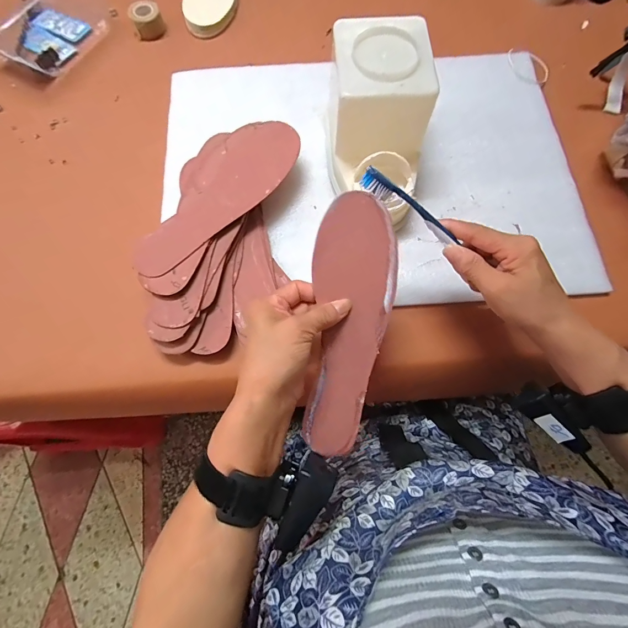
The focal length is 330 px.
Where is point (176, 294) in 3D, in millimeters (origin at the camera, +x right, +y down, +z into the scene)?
(-142, -20, 345)

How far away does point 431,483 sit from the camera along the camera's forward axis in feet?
0.877

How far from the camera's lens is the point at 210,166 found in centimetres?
38.8

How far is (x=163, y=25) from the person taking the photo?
0.508 meters

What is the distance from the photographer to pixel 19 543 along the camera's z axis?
41.23 inches

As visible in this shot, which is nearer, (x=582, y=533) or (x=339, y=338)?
(x=582, y=533)

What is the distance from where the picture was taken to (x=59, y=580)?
1.000 m

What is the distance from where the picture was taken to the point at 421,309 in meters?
0.374

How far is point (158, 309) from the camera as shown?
1.136 feet

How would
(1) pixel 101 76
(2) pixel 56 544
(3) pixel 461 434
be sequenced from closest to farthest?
(3) pixel 461 434
(1) pixel 101 76
(2) pixel 56 544

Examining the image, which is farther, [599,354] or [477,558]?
[599,354]

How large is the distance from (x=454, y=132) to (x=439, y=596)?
0.488m

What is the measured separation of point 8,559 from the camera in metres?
1.037

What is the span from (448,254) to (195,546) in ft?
0.990

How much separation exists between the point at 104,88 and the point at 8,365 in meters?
0.406

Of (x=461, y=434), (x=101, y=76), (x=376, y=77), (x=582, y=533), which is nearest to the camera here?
(x=582, y=533)

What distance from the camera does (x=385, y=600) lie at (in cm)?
19.0

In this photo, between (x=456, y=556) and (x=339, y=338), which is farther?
(x=339, y=338)

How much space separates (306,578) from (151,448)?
1054mm

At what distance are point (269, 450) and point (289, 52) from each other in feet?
1.857

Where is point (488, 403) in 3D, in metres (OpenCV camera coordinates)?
(0.245, 0.126, 0.470)

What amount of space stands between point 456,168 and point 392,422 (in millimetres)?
352

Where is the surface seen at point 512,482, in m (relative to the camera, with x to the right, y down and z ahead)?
(0.146, 0.123, 0.245)
